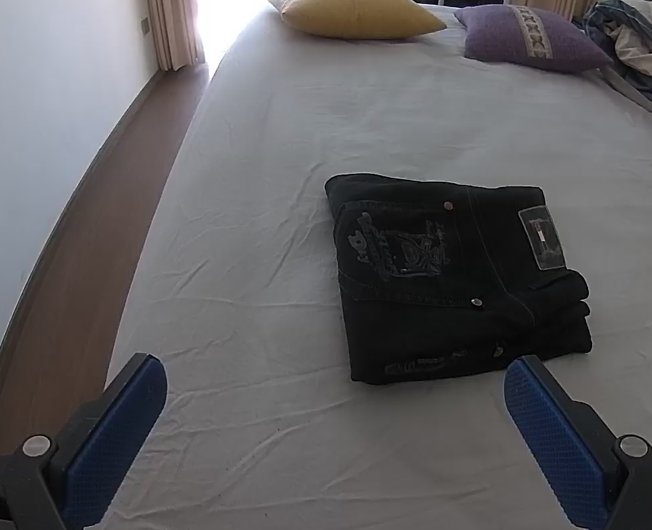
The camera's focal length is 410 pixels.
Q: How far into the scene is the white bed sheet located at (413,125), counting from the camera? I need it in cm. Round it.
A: 57 cm
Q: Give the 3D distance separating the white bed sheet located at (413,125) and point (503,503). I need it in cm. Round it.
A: 50 cm
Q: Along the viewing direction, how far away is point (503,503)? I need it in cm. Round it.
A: 25 cm
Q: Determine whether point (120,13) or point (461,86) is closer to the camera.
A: point (461,86)
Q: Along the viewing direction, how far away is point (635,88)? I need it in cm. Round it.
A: 78 cm
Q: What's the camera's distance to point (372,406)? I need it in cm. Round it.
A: 31 cm
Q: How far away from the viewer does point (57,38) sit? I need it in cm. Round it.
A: 102 cm
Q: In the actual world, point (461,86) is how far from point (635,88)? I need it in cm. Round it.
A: 58 cm
